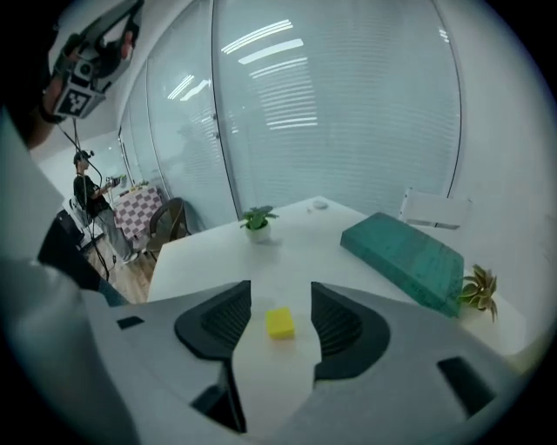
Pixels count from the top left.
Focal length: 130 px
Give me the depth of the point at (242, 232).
35.9 cm

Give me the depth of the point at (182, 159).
91.8 cm

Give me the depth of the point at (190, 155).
84.4 cm

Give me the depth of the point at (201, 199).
102.8 cm

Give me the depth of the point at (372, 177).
43.3 cm

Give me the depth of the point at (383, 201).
45.1 cm

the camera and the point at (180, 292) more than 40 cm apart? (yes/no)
No

